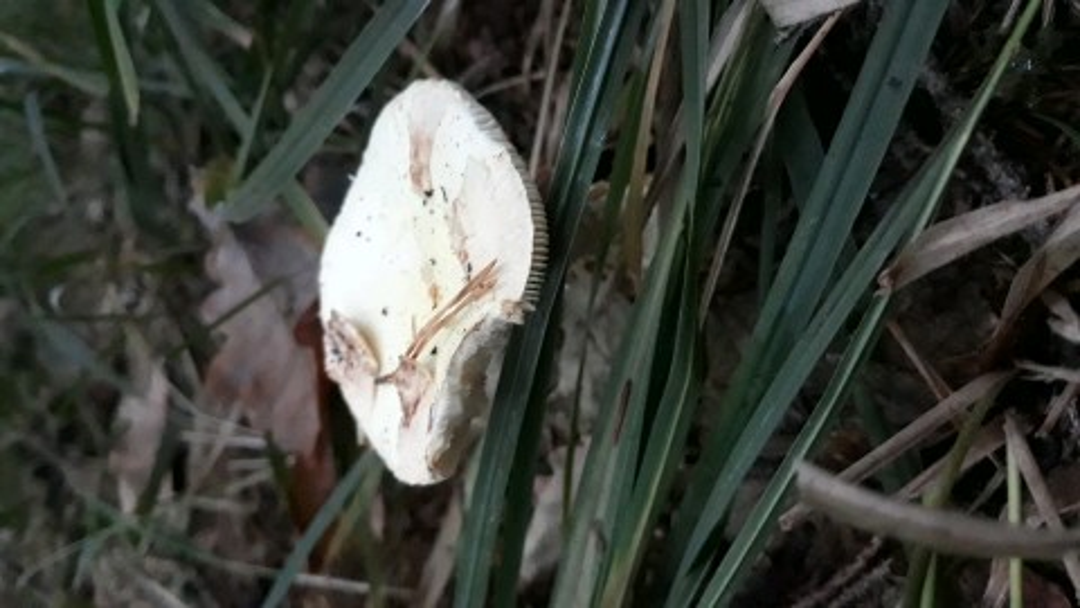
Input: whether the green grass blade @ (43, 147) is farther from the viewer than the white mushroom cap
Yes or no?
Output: Yes
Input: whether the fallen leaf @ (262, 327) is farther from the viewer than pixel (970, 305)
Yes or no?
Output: Yes
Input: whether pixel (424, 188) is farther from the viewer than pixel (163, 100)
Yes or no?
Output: No
